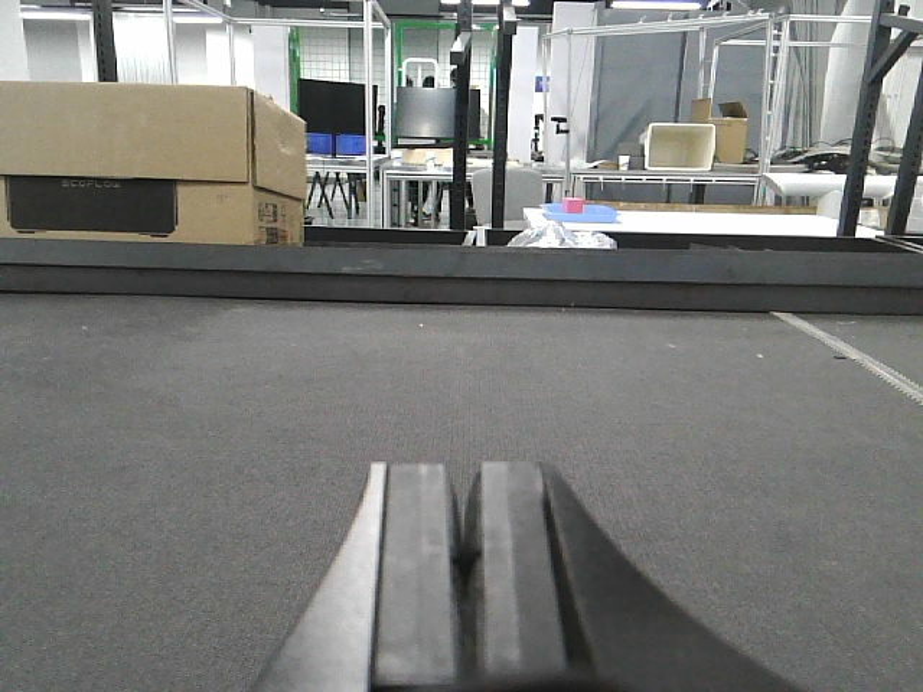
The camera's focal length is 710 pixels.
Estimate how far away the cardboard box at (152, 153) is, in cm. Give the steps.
Real span ≈ 20.9 cm
Endpoints: (150, 241), (154, 85)
Span in the image = sqrt((154 - 150)^2 + (241 - 85)^2) = 156 px
Depth = focal length * real span / span in the image = 710 * 20.9 / 156 = 95.1 cm
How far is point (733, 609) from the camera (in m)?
0.379
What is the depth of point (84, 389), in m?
0.663
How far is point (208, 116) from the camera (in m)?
0.967
